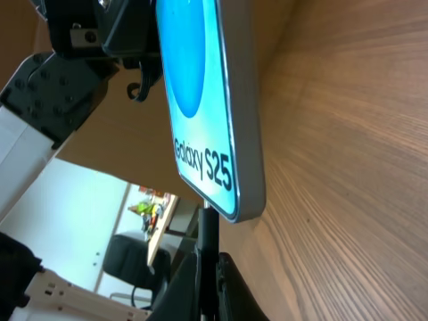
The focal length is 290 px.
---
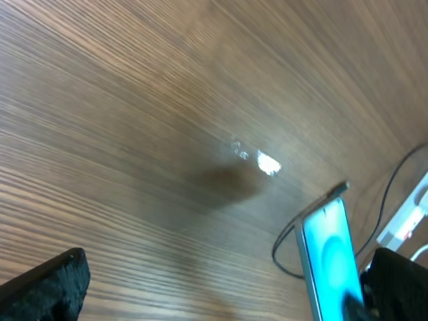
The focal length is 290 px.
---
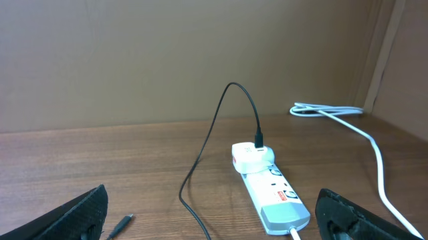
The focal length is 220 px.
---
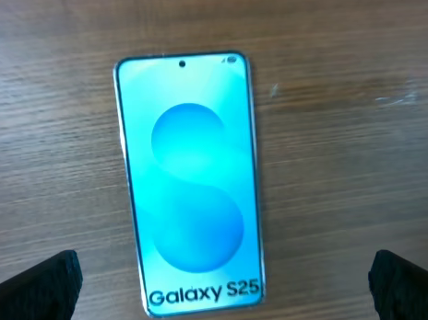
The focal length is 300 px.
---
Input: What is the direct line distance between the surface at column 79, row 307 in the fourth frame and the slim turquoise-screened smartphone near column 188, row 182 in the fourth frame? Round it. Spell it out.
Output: ten centimetres
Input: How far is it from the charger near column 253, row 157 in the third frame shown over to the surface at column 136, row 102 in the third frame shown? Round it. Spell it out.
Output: thirty-nine centimetres
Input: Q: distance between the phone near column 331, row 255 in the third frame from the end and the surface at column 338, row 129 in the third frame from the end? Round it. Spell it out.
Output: twenty-one centimetres
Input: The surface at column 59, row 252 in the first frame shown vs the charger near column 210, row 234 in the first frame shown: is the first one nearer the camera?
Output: nope
